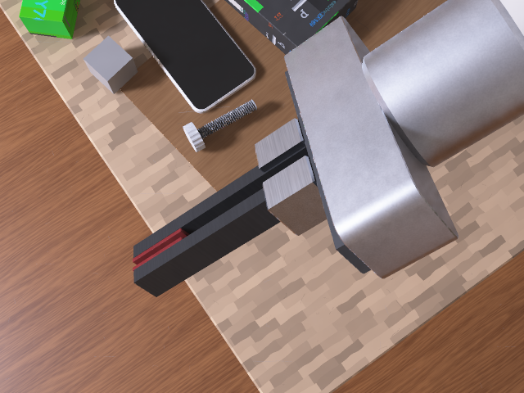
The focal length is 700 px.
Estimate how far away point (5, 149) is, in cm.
155.0
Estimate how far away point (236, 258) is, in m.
0.68
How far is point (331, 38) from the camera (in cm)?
35.7
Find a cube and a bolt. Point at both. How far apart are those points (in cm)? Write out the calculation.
Cube: at (110, 65), depth ~ 68.4 cm
Bolt: at (216, 124), depth ~ 68.9 cm
Gap across the image ~ 11.8 cm
Depth gap = 68.9 - 68.4 = 0.5 cm
Total distance = sqrt(gap across the image**2 + depth gap**2) = sqrt(11.8**2 + 0.5**2) = 11.8 cm
